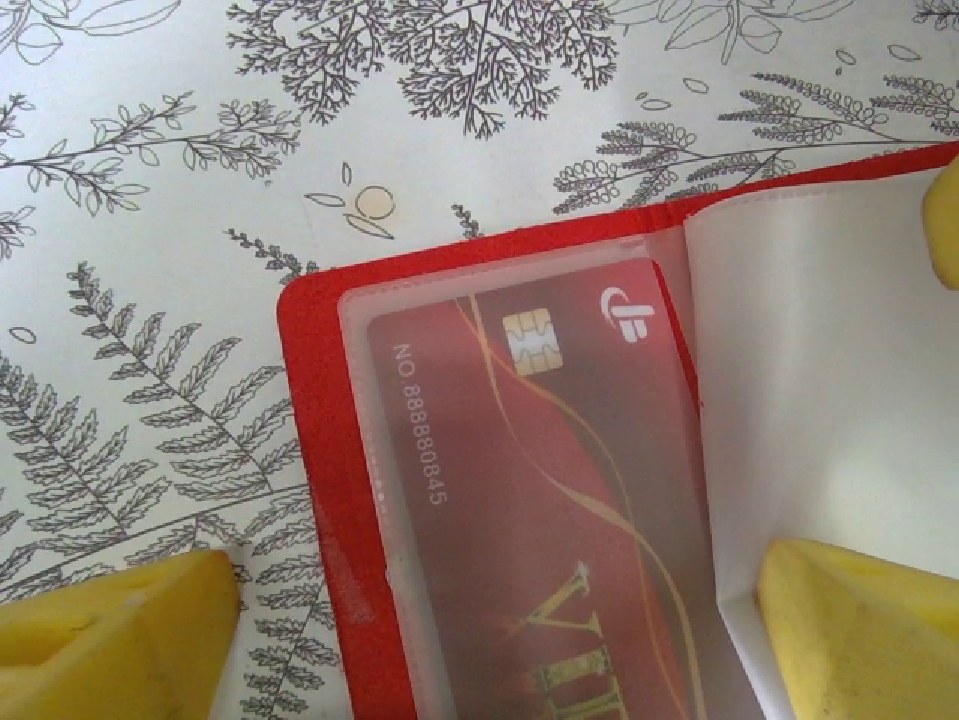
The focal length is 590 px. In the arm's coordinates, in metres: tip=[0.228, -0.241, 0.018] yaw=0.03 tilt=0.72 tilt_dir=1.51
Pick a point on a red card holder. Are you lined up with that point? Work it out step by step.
Red card holder: at (310, 333)
Where the gripper would land, going straight down: (494, 572)
Gap right in the image ≈ -0.033 m
Gap up in the image ≈ 0.041 m
Image right, in the arm's axes = (cos(yaw), sin(yaw)) = (cos(0.03), sin(0.03)) = (1.000, 0.030)
Image up, in the arm's axes = (-sin(yaw), cos(yaw)) = (-0.030, 1.000)
Move = gap right * image right + gap up * image up = -0.033 * (1.000, 0.030) + 0.041 * (-0.030, 1.000) = (-0.034, 0.040) m
Target = tip + move = (0.228, -0.241) + (-0.034, 0.040) = (0.194, -0.201) m
Distance to move = sqrt((-0.034)^2 + 0.040^2) = 0.052 m
Lined up (within 0.02 m)? 0.052 >= 0.02, so no
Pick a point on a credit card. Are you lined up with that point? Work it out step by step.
Credit card: at (544, 468)
Where the gripper would land, going straight down: (494, 572)
Gap right in the image ≈ 0.009 m
Gap up in the image ≈ 0.017 m
Image right, in the arm's axes = (cos(yaw), sin(yaw)) = (cos(0.03), sin(0.03)) = (1.000, 0.030)
Image up, in the arm's axes = (-sin(yaw), cos(yaw)) = (-0.030, 1.000)
Move = gap right * image right + gap up * image up = 0.009 * (1.000, 0.030) + 0.017 * (-0.030, 1.000) = (0.008, 0.017) m
Target = tip + move = (0.228, -0.241) + (0.008, 0.017) = (0.236, -0.224) m
Distance to move = sqrt(0.008^2 + 0.017^2) = 0.019 m
Lined up (within 0.02 m)? 0.019 < 0.02, so yes
